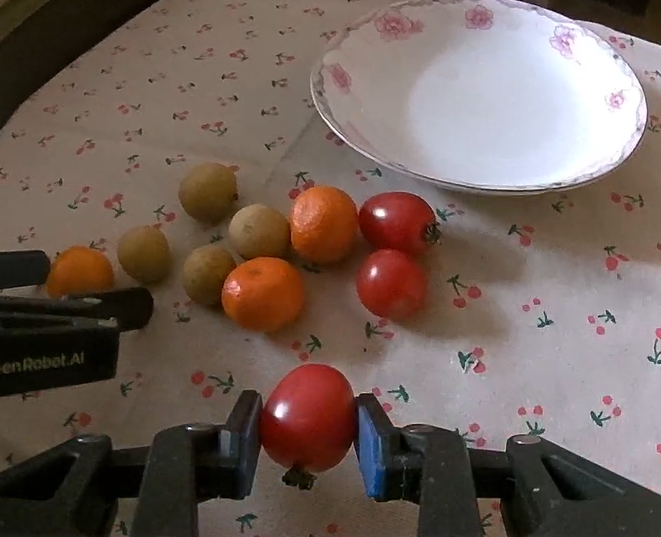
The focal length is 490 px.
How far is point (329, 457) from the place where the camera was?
0.127 meters

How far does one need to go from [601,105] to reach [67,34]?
0.443 metres

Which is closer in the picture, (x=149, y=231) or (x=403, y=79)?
(x=149, y=231)

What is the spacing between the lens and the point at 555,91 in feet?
0.876

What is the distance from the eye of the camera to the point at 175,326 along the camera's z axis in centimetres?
22.3

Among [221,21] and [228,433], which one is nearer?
[228,433]

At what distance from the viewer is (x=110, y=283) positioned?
0.227m

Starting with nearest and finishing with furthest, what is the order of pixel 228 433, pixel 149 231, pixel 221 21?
pixel 228 433 < pixel 149 231 < pixel 221 21

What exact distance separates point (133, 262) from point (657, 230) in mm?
263

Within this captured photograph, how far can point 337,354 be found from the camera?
0.674 feet

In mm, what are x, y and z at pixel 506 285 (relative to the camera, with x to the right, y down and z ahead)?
(78, 7, 211)

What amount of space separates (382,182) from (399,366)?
0.100 metres

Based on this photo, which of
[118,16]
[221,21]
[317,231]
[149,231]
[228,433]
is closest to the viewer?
[228,433]

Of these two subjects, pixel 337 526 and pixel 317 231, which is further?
pixel 317 231

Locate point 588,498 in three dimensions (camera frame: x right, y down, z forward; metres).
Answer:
(0.045, 0.039, 0.070)

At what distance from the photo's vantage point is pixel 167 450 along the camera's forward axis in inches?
3.27

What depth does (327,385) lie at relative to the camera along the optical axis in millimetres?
134

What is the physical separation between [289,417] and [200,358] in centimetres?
9.6

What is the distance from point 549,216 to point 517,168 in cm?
3.0

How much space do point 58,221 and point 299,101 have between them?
16.9cm

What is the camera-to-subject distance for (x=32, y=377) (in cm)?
12.9

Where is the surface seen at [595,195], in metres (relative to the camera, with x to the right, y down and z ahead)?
(0.138, -0.039, 0.231)

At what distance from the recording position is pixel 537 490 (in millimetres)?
69
